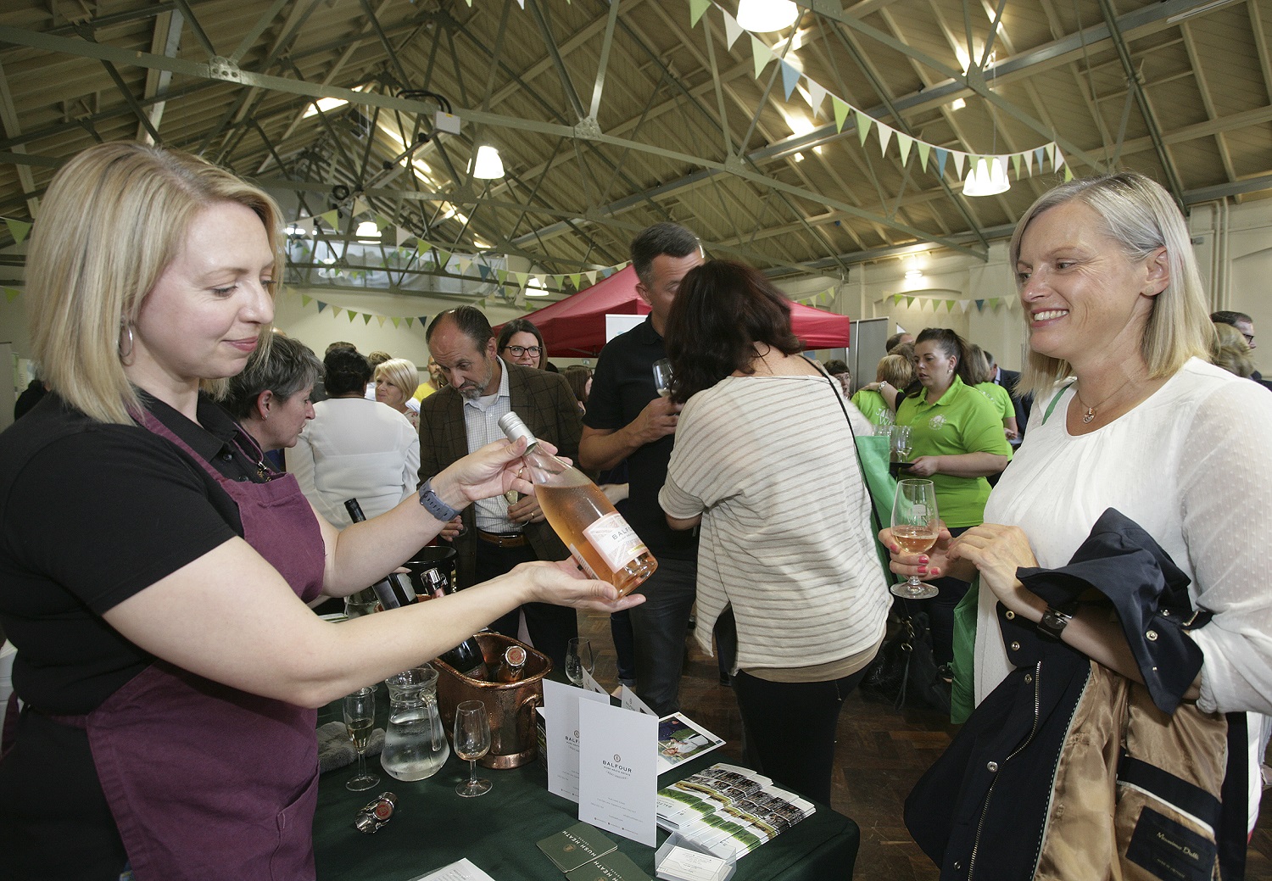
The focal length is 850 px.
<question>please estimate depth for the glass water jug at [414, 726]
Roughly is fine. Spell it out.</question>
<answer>One hundred twenty-one centimetres.</answer>
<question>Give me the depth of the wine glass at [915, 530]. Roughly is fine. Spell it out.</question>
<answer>One hundred twenty-eight centimetres.</answer>
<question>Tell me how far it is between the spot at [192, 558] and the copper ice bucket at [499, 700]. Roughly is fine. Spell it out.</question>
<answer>Fifty-seven centimetres.</answer>
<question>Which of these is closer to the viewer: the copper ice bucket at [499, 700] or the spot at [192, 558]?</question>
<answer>The spot at [192, 558].</answer>
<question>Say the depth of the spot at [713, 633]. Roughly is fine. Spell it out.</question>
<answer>One hundred fifty-one centimetres.</answer>
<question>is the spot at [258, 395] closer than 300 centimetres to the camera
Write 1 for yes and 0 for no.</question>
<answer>1</answer>
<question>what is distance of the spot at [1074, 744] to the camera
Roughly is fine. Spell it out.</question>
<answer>Ninety-six centimetres.</answer>
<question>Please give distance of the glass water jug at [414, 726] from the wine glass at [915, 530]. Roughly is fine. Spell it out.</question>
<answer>Seventy-nine centimetres.</answer>
